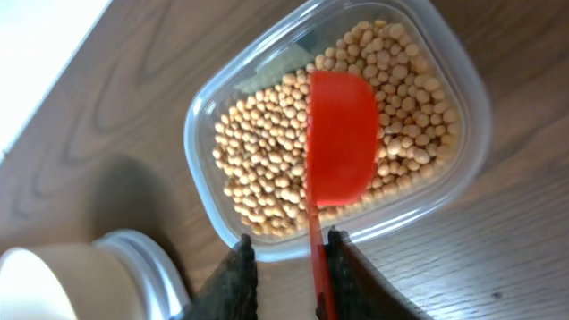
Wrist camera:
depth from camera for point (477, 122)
roughly 4.6in
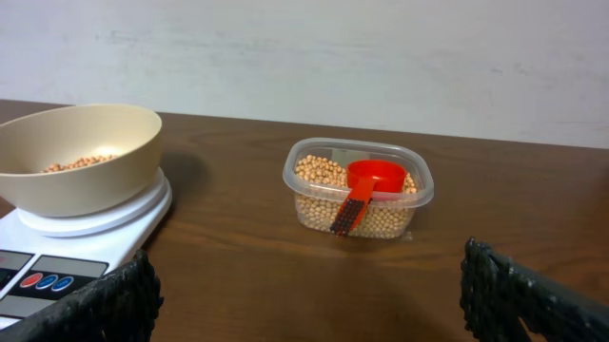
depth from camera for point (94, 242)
roughly 11.5in
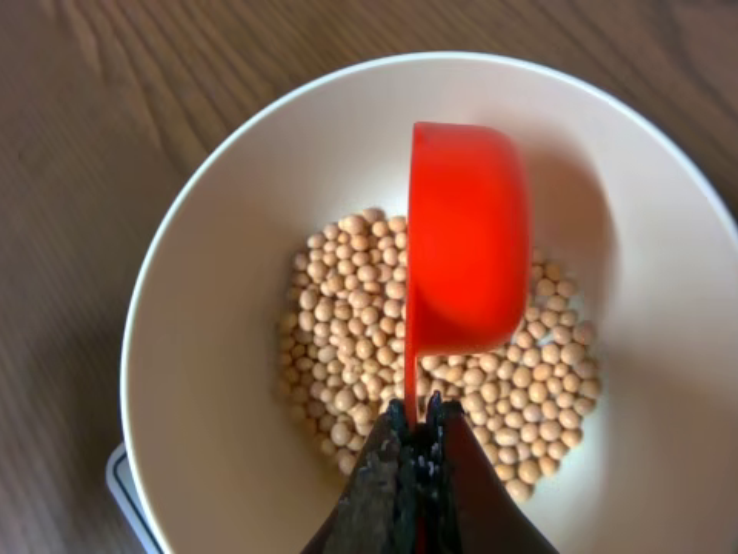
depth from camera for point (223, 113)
roughly 11.1in
